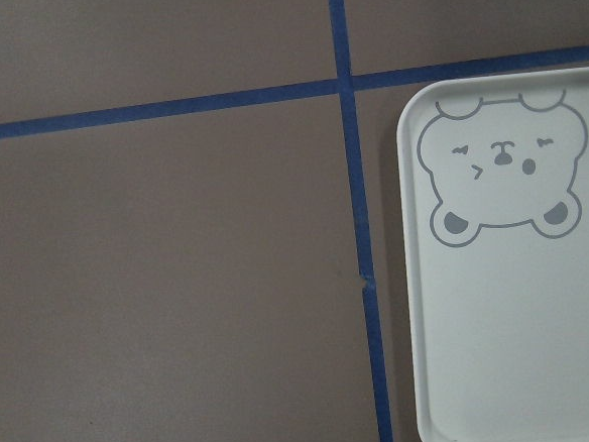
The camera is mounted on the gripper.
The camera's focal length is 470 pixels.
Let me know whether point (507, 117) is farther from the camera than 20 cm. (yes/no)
Yes
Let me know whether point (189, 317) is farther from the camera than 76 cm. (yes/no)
No
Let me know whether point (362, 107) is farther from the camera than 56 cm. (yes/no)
No
